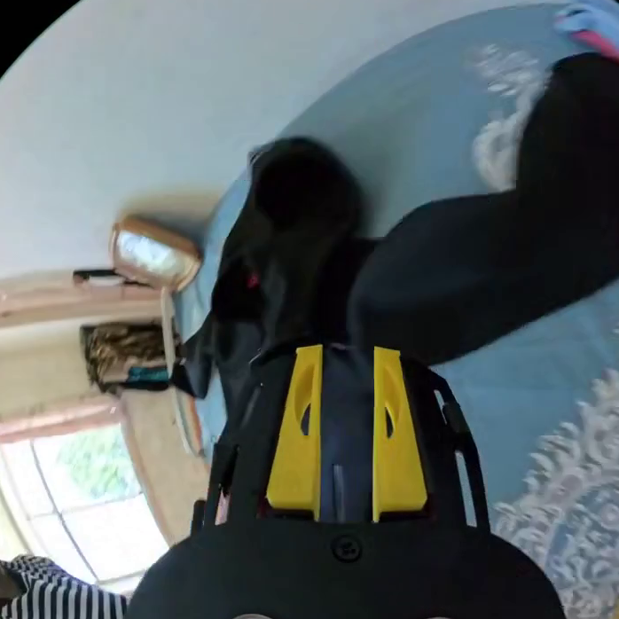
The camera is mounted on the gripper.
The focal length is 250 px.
distance from camera to the point at (378, 140)?
A) 75.9 cm
B) 48.7 cm
C) 31.3 cm
D) 20.1 cm
C
Tell me which of the point at (468, 164) and the point at (302, 486) sits nearer to the lens.
A) the point at (468, 164)
B) the point at (302, 486)
B
Depth reading at the point at (417, 441)?
A) 2.0 cm
B) 3.6 cm
C) 6.4 cm
C
distance camera the point at (166, 434)
A) 198.6 cm
B) 90.5 cm
C) 294.1 cm
D) 134.0 cm
A
Let me know the depth of the point at (238, 199).
A) 60.8 cm
B) 480.7 cm
C) 241.2 cm
D) 121.1 cm
A
